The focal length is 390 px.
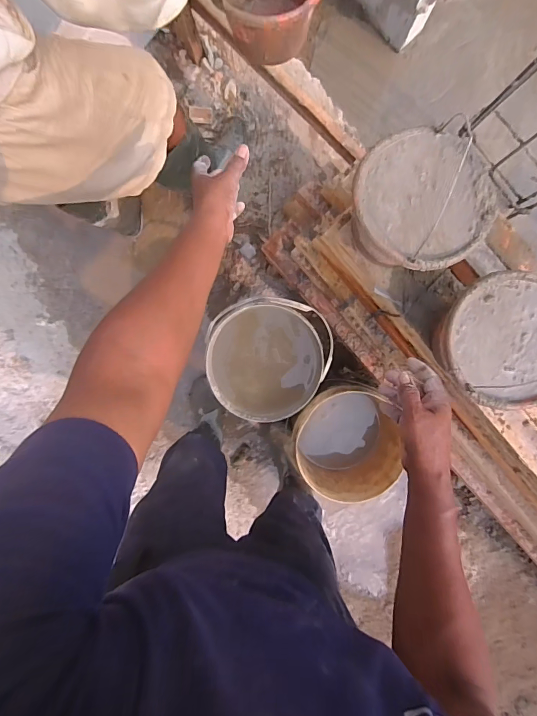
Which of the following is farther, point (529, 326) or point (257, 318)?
point (257, 318)

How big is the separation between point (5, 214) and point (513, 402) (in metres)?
1.660

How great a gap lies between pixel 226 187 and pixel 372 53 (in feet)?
4.787

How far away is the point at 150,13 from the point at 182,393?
1030 mm

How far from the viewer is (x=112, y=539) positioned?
242 millimetres

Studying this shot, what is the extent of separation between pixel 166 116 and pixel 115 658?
0.982 m

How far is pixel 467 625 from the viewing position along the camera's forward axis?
41.0cm

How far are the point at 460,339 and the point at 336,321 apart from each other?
484 mm

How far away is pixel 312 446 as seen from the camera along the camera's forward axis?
124.4 centimetres

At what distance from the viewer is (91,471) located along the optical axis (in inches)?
9.62

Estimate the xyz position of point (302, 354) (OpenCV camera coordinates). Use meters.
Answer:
(0.105, -0.010, 1.196)

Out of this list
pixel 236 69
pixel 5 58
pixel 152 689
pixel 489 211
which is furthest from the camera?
pixel 236 69

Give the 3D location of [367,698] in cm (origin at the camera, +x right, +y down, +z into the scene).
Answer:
(6.5, 22.6, 25.9)

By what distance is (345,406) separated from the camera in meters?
1.245

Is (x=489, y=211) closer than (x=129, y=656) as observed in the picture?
No

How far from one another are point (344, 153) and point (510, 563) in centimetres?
156.0

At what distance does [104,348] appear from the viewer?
34.2cm

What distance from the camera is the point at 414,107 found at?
150.1 cm

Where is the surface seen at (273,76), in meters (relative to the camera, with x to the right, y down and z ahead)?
(0.014, -0.817, 1.135)

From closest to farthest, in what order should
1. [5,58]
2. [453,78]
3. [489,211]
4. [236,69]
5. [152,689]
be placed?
[152,689]
[5,58]
[489,211]
[236,69]
[453,78]

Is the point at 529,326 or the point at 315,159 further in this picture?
the point at 315,159

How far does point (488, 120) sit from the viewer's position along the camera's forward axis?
1.511 m

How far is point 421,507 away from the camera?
490mm
